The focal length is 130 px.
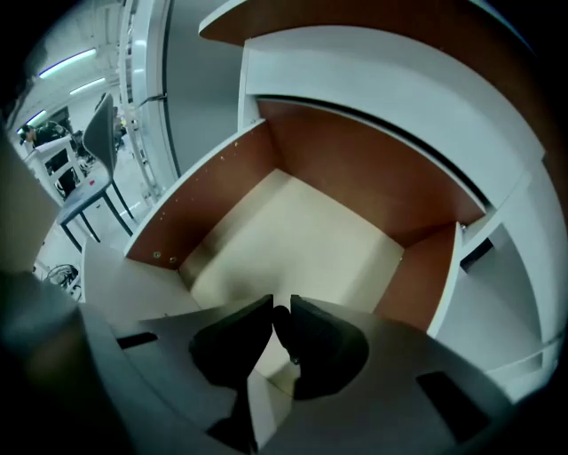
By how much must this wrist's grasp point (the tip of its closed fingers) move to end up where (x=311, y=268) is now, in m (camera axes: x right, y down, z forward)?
(0.044, -0.002, 0.061)

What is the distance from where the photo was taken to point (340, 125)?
0.371ft

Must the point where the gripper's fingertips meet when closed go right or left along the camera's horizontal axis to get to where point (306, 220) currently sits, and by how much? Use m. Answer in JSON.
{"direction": "right", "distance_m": 0.042}

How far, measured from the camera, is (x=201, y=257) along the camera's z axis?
0.188 metres

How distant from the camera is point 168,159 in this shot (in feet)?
1.107

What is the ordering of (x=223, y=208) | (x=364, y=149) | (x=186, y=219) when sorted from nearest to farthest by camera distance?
1. (x=364, y=149)
2. (x=186, y=219)
3. (x=223, y=208)

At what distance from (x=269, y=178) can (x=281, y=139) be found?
0.237 feet

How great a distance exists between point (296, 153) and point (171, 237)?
213mm

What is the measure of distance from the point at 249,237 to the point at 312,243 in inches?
3.56

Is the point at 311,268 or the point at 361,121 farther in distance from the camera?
the point at 311,268

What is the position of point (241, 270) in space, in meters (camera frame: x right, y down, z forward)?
(-0.056, 0.057, 0.176)

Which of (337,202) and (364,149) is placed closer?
(364,149)

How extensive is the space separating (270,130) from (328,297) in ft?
0.803

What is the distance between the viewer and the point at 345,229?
0.183 metres

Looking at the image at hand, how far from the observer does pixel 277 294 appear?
6.28 inches

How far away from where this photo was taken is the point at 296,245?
0.182m

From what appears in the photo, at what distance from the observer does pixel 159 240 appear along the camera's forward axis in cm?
13.8

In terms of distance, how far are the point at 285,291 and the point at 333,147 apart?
0.603 feet

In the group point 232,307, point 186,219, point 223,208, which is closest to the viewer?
point 232,307

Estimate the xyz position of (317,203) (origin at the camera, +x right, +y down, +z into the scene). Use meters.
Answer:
(0.054, -0.041, 0.205)

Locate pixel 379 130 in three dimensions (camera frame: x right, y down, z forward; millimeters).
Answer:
(89, -91, 91)

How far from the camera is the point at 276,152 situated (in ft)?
0.676

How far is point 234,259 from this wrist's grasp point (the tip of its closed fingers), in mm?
98

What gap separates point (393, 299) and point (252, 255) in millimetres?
190

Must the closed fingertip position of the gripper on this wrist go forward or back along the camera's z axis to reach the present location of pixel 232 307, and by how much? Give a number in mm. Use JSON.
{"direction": "back", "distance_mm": 25}

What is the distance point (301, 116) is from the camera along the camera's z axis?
0.131m
